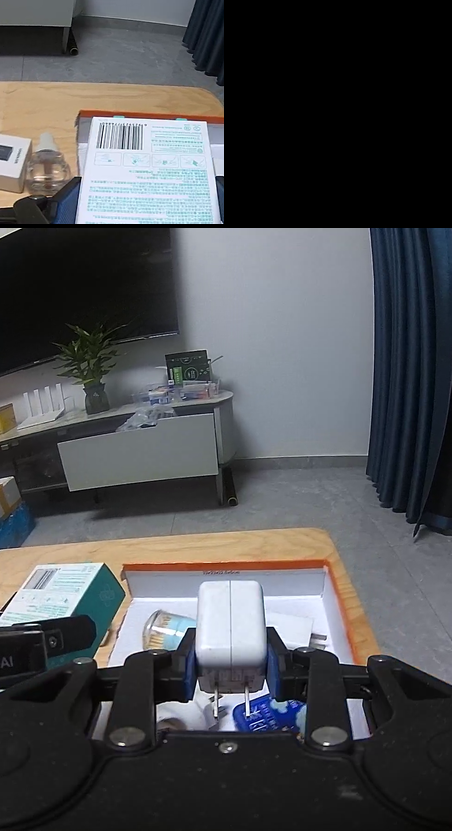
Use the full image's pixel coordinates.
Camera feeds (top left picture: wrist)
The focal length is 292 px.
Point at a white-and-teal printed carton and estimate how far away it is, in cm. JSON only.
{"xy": [148, 185], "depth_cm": 13.7}
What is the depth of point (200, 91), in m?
0.519
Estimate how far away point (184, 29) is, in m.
1.791
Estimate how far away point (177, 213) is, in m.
0.126
